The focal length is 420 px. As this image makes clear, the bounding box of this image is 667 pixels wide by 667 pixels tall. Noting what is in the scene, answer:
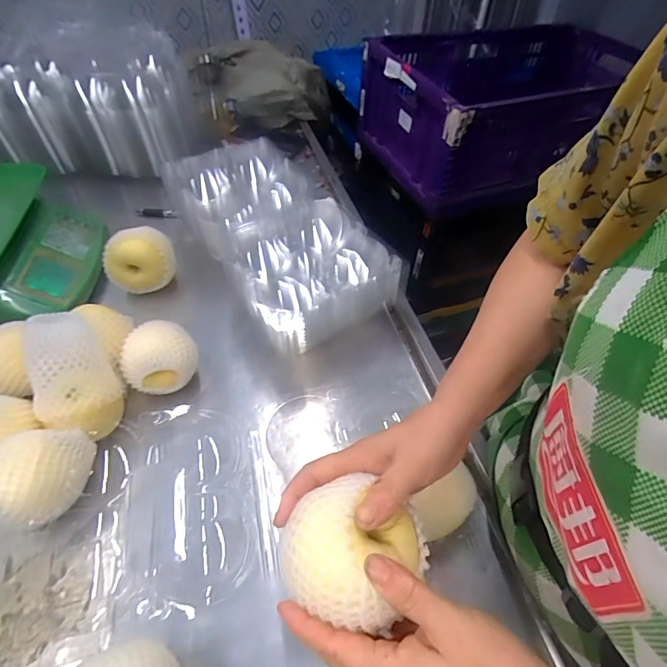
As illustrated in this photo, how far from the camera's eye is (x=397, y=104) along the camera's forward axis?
84.3cm

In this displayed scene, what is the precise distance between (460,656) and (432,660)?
0.051 feet

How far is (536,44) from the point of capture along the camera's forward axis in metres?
1.017

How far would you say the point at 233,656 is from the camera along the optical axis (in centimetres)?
37.6

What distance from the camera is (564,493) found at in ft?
0.878

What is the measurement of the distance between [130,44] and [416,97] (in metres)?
0.641

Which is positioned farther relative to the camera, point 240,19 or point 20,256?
point 240,19

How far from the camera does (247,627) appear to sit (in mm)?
391

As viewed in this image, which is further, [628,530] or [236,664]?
[236,664]

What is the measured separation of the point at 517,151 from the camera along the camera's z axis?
0.791 metres

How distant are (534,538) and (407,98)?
78.1 cm

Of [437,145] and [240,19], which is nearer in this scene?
[437,145]

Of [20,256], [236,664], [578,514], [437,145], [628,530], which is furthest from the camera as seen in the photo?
[437,145]

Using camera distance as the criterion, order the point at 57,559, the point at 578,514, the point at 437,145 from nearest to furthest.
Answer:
1. the point at 578,514
2. the point at 57,559
3. the point at 437,145

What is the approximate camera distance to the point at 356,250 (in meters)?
0.594

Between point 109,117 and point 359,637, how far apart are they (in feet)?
2.805

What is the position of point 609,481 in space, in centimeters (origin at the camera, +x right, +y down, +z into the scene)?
(14.5, 7.7, 22.0)

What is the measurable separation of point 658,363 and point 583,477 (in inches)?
3.57

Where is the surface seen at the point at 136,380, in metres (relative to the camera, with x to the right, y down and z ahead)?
(-0.234, 0.056, 0.497)

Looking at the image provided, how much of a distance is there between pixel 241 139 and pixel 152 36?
0.954ft

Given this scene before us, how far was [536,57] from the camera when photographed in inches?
40.62

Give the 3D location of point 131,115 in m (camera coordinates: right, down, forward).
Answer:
(-0.361, -0.390, 0.750)

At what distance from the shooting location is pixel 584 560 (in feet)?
0.828
